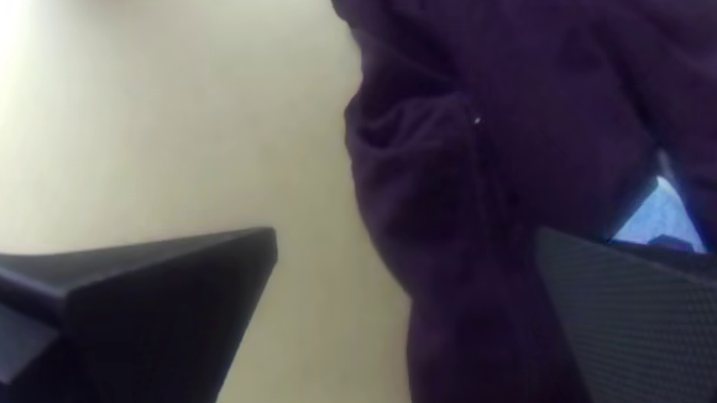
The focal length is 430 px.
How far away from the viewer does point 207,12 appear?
18.3cm

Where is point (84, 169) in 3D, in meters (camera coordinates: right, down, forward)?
(-0.131, -0.009, 0.172)

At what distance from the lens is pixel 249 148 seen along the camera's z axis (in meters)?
0.176

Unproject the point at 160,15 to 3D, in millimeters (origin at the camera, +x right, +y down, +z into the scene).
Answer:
(-103, -88, 182)

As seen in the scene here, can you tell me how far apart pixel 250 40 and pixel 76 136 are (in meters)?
0.101

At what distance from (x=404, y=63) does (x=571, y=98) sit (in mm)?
64

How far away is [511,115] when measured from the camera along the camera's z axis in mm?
144

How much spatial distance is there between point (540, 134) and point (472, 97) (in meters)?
0.029

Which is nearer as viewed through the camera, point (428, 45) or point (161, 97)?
point (428, 45)

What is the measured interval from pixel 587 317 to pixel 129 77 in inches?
8.09

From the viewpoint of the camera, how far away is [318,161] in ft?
0.581

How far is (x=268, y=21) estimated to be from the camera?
0.600 ft

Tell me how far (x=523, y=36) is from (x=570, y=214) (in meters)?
0.070

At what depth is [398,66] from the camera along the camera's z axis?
0.150 m

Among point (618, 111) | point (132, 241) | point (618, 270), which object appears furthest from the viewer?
point (132, 241)

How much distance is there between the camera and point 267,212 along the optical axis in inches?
6.84

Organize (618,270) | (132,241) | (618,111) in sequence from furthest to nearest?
(132,241) > (618,111) > (618,270)

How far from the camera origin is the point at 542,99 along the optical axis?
14.1cm

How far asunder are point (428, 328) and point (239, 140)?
0.109 meters

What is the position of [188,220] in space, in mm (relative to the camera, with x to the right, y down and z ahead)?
(-73, 10, 172)

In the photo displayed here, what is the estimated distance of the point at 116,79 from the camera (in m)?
0.178

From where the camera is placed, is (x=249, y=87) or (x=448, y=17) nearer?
(x=448, y=17)

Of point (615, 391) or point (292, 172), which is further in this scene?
point (292, 172)
